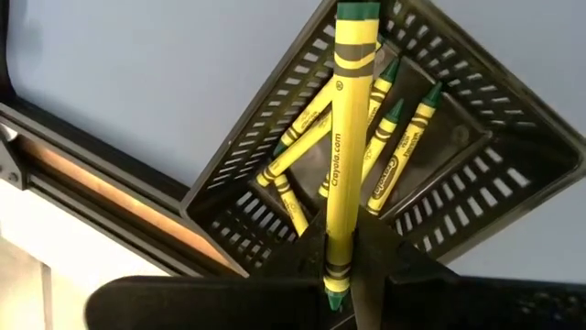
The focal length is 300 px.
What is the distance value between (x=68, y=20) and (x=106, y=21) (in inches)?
1.48

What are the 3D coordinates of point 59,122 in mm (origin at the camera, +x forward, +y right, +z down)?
(252, -203, -39)

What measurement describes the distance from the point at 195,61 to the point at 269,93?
0.312 feet

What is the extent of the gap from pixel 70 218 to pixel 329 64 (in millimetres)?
285

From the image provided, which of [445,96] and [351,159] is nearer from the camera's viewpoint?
[351,159]

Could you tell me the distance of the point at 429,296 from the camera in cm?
4.0

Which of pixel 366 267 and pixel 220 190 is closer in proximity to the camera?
pixel 366 267

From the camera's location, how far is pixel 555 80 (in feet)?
0.472

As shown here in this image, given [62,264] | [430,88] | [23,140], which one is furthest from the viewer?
[62,264]

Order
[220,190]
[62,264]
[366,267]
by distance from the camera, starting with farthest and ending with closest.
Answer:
1. [62,264]
2. [220,190]
3. [366,267]

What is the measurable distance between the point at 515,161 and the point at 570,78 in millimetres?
55

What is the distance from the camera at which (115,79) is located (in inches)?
8.81

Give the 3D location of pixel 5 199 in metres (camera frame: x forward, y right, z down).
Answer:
(0.301, -0.297, 0.032)

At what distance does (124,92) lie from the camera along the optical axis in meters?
0.225

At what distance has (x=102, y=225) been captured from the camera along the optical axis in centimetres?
26.3

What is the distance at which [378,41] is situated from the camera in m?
0.157

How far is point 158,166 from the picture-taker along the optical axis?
237mm

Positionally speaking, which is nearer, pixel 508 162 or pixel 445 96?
pixel 508 162

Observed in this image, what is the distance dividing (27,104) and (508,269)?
39.5 centimetres

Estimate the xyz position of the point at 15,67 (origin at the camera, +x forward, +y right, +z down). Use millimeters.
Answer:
(252, -241, -86)

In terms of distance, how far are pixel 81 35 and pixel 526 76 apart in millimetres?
291

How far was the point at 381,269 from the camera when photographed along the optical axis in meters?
0.061

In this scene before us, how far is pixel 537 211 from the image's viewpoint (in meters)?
0.165
